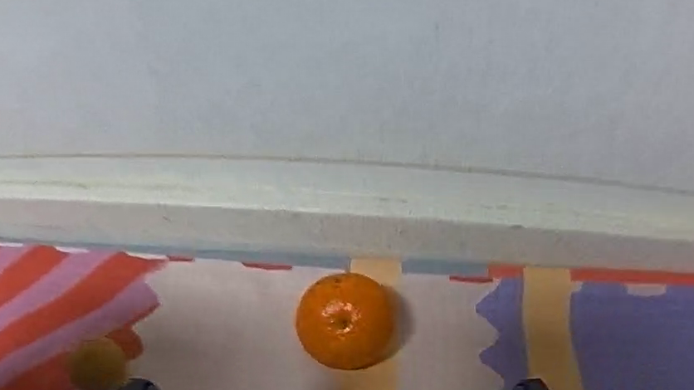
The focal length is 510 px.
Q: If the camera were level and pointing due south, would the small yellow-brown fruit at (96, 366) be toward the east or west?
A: east
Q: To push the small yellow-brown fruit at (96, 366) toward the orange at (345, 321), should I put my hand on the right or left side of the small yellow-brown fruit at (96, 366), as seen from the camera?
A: left
